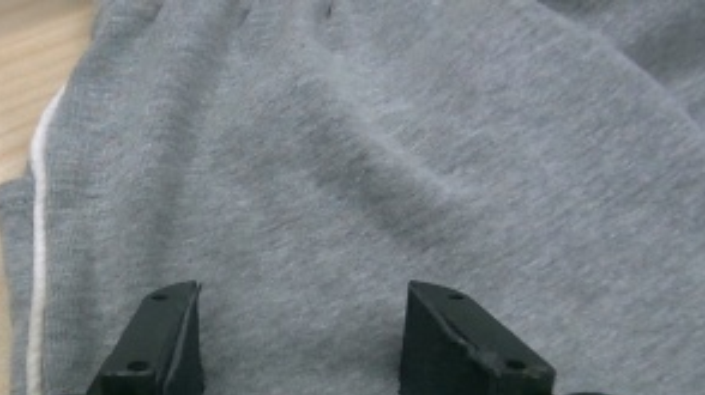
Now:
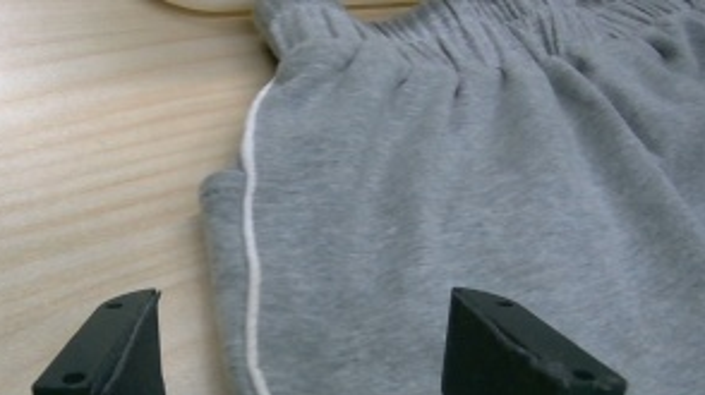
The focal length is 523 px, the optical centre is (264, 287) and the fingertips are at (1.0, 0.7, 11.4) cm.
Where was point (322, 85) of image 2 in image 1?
[128, 40]
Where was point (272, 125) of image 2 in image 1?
[71, 105]
